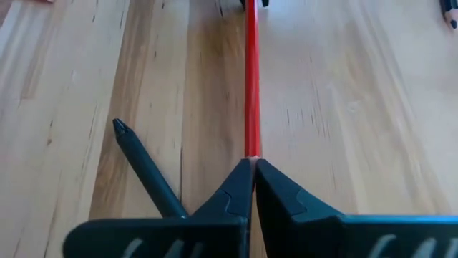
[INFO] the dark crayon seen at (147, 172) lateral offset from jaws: Left 5 centimetres.
